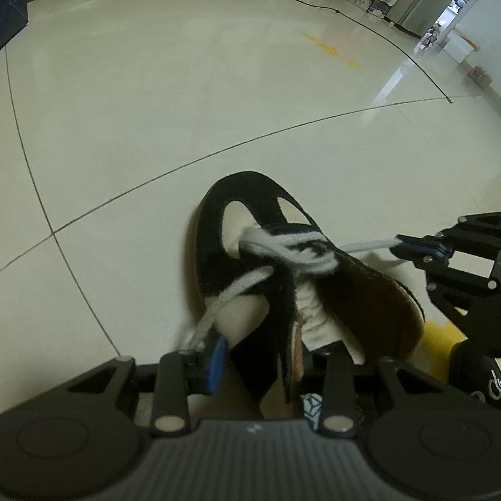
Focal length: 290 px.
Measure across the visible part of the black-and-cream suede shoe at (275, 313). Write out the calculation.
Physical span ≈ 9.0 cm
Endpoints: (234, 364), (332, 244)
Span in pixels = sqrt((332 - 234)^2 + (364 - 244)^2) = 155 px
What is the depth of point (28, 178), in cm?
18.8
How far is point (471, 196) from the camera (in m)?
0.426
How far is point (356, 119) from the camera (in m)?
0.367
